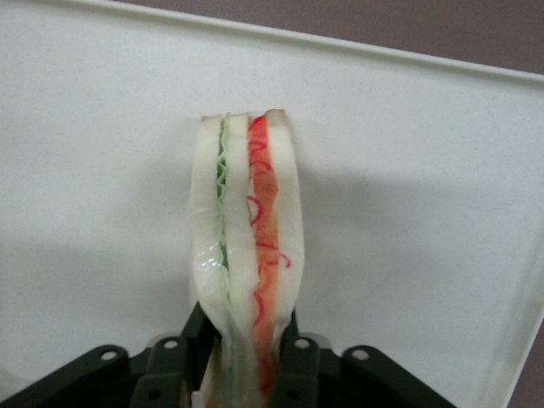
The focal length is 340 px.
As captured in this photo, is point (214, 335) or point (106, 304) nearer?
point (214, 335)

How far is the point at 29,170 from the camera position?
0.198 metres

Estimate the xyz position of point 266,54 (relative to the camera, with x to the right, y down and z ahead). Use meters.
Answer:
(-0.003, -0.082, 0.187)

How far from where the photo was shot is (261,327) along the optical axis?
0.128m

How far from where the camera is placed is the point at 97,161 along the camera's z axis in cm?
19.8

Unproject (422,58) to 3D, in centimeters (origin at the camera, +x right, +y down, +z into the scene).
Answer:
(8.4, -8.1, 18.9)

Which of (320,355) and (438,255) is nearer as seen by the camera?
(320,355)

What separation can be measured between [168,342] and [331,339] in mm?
150

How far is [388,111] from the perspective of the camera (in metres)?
0.197

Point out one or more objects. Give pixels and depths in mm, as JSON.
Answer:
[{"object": "sandwich", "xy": [243, 247], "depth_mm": 132}]

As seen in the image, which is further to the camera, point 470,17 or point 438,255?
point 438,255

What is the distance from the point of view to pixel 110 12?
0.585ft

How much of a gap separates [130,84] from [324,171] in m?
0.121

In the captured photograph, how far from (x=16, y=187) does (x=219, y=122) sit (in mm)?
134

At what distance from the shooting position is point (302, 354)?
11.0cm

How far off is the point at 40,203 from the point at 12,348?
0.108 m

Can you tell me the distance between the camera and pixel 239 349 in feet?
0.421

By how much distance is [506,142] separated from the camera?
0.203 metres
